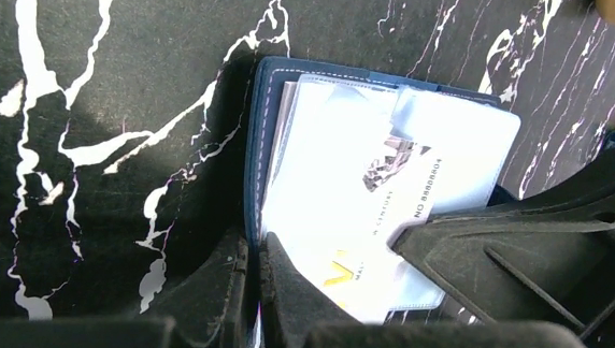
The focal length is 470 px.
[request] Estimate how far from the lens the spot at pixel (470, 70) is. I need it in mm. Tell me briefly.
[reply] The spot at pixel (470, 70) sits 223 mm from the camera.
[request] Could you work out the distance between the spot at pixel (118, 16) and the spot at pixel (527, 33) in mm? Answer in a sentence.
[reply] From the spot at pixel (118, 16) to the spot at pixel (527, 33) it is 222 mm.
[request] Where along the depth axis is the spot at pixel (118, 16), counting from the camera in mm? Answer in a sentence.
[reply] The distance from the camera to the spot at pixel (118, 16) comes out to 97 mm.
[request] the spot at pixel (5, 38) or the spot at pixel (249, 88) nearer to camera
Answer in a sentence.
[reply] Comparing how far the spot at pixel (5, 38) and the spot at pixel (249, 88) are from the camera, the nearer is the spot at pixel (5, 38).
